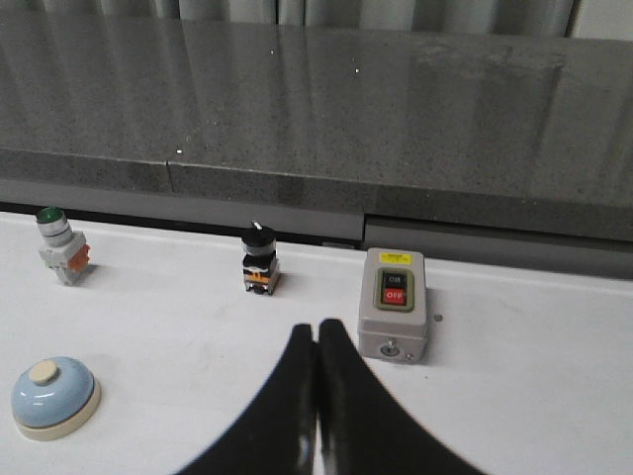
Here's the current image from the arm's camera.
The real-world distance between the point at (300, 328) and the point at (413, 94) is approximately 0.658 m.
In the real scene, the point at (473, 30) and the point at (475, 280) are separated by 0.710 m, point to point.
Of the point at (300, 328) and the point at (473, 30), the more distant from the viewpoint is the point at (473, 30).
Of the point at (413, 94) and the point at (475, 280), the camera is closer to the point at (475, 280).
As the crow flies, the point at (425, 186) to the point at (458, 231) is 0.074 m.
